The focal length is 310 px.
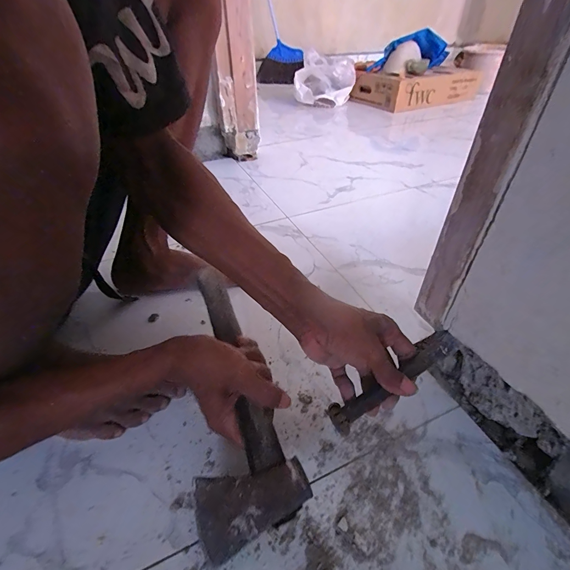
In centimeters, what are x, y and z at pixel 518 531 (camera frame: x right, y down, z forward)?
(20.9, 22.1, 28.2)

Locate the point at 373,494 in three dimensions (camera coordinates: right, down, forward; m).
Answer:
(0.086, 0.204, 0.307)

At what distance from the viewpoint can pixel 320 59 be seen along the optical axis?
1.405 meters

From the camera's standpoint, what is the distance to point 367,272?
1.890ft

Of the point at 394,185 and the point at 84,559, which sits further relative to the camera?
the point at 394,185

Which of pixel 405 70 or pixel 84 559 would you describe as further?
pixel 405 70

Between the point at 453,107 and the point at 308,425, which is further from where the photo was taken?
the point at 453,107

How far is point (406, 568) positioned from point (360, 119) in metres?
1.620

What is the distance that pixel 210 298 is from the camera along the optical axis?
39.9 cm

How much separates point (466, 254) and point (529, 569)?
269mm

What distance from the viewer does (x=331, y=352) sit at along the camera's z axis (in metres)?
0.285

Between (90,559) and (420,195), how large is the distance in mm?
882

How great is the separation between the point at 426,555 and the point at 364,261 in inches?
16.85

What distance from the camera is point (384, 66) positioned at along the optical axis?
158.1 cm

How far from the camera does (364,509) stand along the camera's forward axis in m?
0.298

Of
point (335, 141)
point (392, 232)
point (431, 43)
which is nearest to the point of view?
point (392, 232)

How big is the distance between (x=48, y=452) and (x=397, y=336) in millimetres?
386

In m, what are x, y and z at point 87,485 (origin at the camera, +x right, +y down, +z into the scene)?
(-0.199, 0.202, 0.317)

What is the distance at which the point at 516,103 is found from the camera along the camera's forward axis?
22.0cm

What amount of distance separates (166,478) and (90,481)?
76 millimetres

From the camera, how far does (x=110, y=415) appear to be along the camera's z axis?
1.148 ft

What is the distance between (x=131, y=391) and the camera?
0.361 metres

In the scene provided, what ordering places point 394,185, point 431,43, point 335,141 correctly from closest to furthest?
point 394,185, point 335,141, point 431,43
